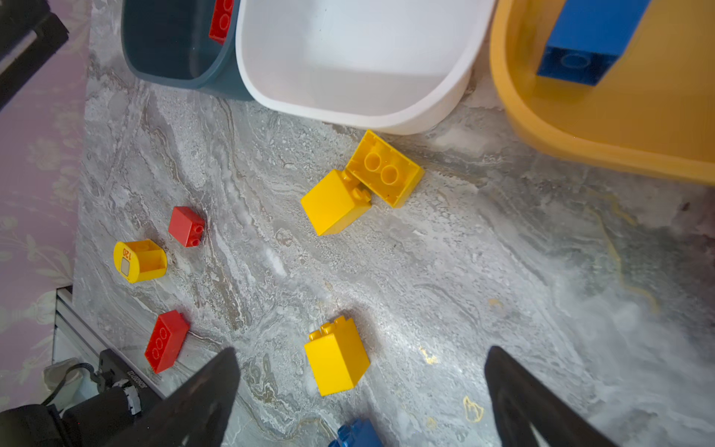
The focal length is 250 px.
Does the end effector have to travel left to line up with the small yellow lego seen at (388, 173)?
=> No
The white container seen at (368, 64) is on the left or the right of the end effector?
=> Right
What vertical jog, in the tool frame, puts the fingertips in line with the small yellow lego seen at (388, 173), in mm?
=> Up: 34 millimeters
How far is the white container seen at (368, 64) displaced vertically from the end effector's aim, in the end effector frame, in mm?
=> Up: 100 millimeters
